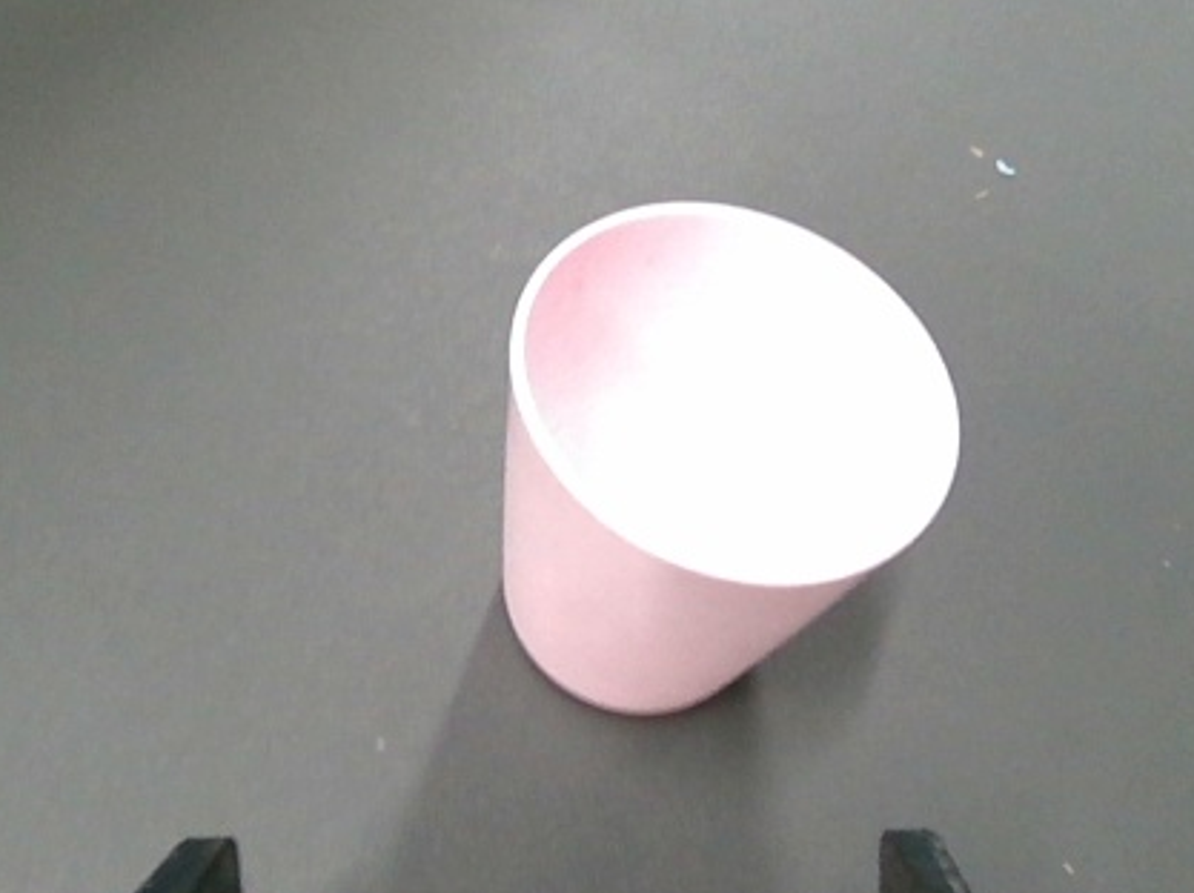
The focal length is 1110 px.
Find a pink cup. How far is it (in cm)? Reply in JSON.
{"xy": [731, 419], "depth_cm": 23.3}
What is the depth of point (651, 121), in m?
0.330
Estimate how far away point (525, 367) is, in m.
0.174
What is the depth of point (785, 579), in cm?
16.2
